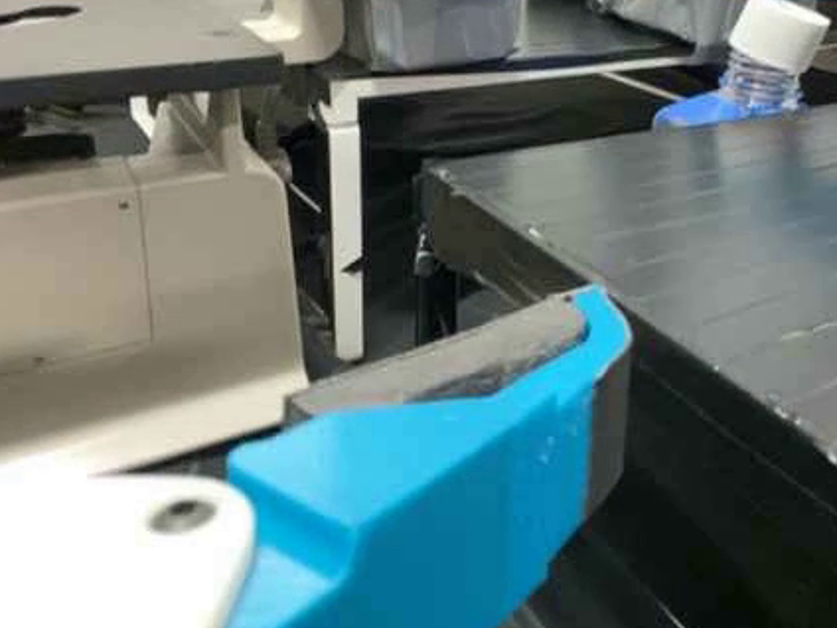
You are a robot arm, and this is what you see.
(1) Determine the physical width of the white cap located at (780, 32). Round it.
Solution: Roughly 4 centimeters.
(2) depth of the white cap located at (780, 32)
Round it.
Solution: Roughly 37 centimeters.
